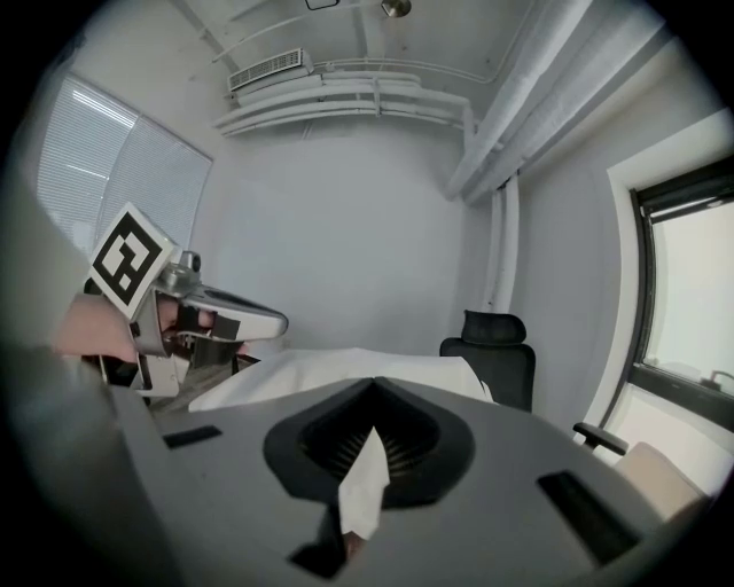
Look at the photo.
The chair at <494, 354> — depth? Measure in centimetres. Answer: Roughly 68.4 cm
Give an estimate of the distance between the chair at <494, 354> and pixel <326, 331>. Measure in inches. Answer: Roughly 54.7 in
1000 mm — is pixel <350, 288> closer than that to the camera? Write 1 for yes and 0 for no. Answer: 0
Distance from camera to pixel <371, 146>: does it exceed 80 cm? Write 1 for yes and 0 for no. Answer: 1
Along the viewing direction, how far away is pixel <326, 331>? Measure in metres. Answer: Roughly 1.631 m
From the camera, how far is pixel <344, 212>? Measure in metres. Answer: Roughly 1.553 m
